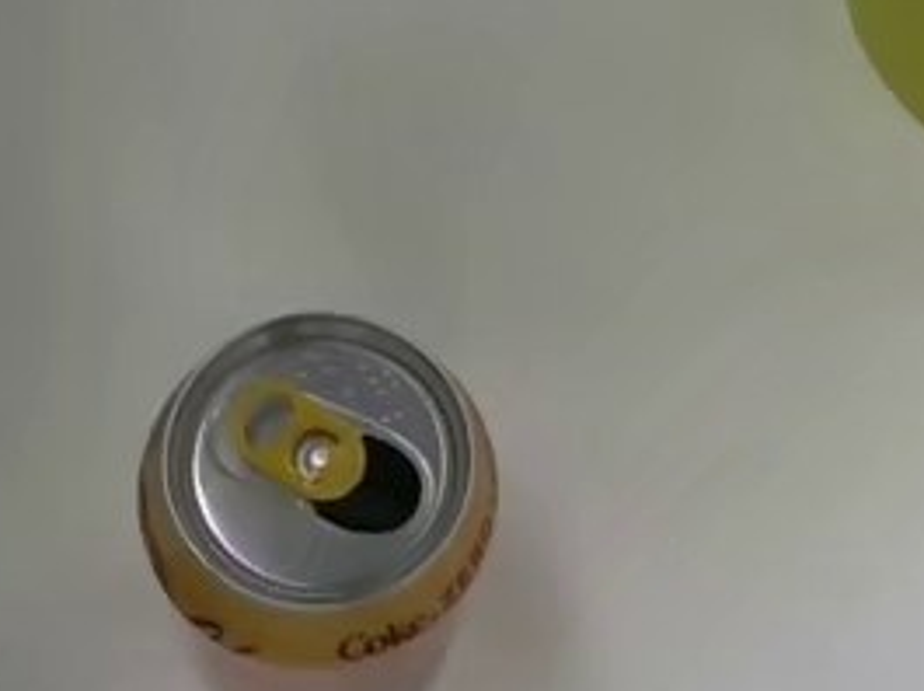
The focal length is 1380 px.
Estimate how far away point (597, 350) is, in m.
0.40
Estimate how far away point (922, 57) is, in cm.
43.9
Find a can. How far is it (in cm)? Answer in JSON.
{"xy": [329, 518], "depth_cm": 23.7}
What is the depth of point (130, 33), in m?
0.43
